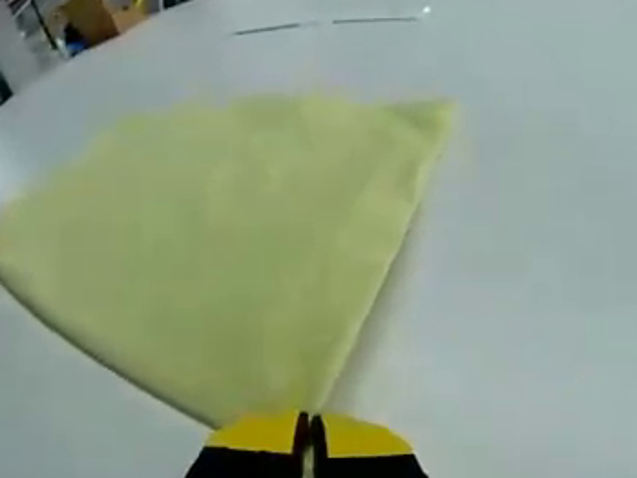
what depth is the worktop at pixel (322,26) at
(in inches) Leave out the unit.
17.6
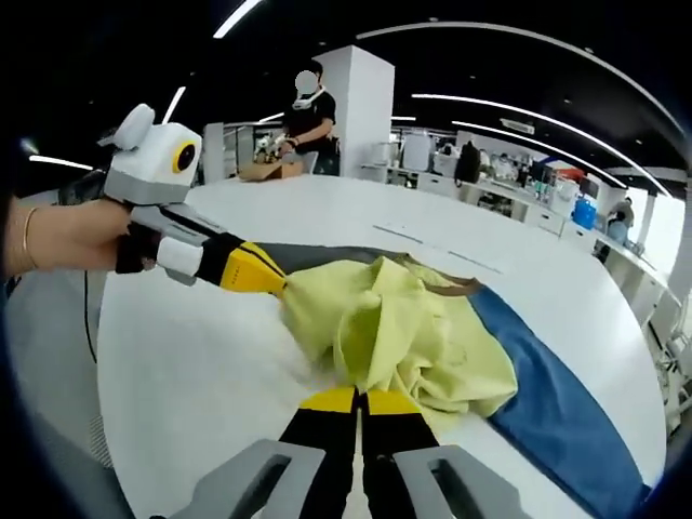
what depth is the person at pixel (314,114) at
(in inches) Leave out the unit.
52.1
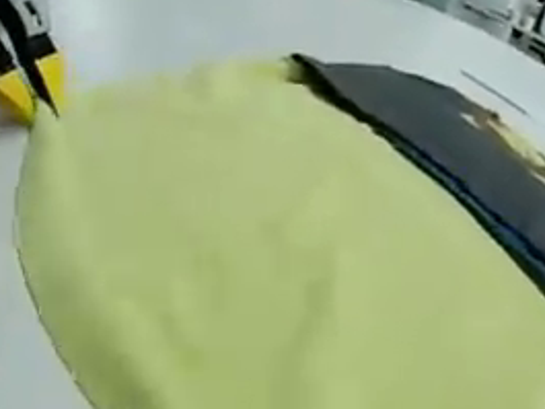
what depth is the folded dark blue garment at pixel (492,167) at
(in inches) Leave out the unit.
11.9
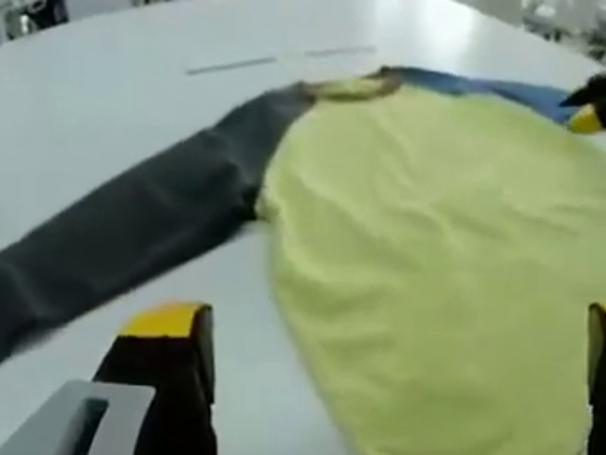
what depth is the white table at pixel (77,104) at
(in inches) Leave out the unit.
17.1
